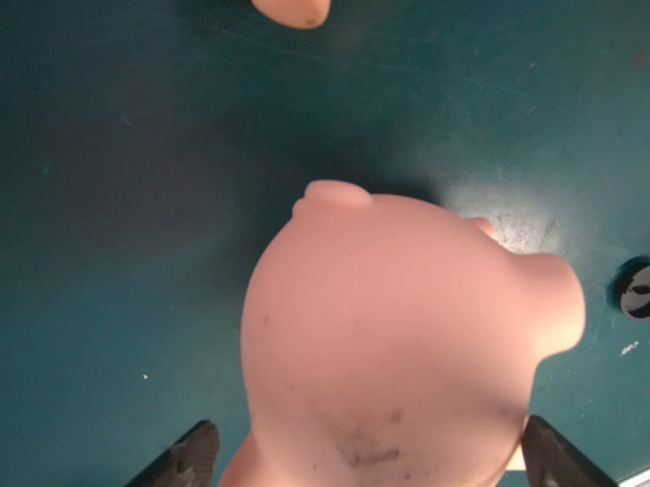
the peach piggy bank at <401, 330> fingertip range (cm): 3.2
